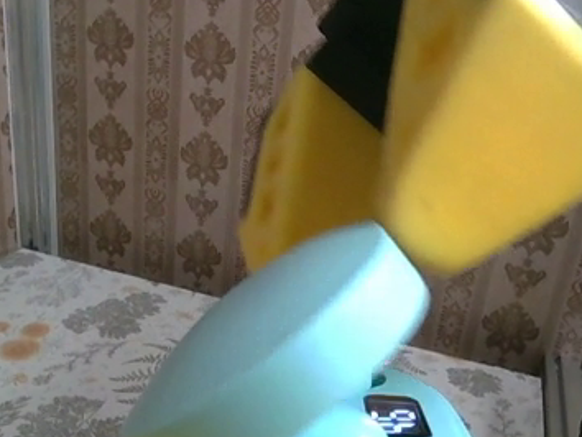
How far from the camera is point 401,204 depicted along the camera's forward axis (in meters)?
0.086

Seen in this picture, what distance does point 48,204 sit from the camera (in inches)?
37.05

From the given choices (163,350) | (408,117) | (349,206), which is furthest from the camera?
(163,350)

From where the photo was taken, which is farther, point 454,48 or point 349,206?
point 349,206

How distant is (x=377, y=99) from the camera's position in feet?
0.515

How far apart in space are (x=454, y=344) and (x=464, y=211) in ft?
2.487

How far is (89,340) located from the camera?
697 mm

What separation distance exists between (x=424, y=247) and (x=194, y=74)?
76.7 centimetres

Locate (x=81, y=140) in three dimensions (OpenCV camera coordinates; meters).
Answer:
(-0.291, -0.108, 0.907)

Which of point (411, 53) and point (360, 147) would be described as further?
point (360, 147)

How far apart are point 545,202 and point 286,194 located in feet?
0.194

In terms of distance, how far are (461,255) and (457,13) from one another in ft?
0.110

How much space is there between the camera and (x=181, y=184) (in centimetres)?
87.3

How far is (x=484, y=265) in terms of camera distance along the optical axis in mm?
762

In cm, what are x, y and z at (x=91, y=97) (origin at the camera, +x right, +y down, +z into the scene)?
(-26.9, -16.2, 88.2)

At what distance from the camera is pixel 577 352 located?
75.3cm

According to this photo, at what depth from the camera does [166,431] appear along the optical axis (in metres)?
0.065
